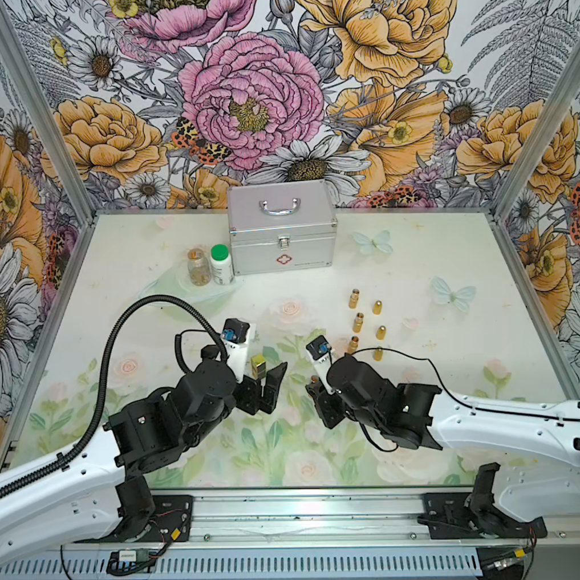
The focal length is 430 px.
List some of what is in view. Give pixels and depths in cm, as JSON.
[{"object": "white bottle green cap", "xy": [220, 254], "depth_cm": 101.7}, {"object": "clear jar brown contents", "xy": [199, 270], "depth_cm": 105.5}]
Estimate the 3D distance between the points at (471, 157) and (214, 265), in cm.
72.9
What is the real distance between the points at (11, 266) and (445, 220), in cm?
111.0
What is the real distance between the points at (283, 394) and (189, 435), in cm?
36.0
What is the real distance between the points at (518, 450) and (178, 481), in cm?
58.0
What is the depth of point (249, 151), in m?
1.124
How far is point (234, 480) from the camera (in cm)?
79.5
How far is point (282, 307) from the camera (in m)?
1.043
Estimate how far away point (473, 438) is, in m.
0.548
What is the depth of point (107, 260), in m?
1.133
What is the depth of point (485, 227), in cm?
122.3
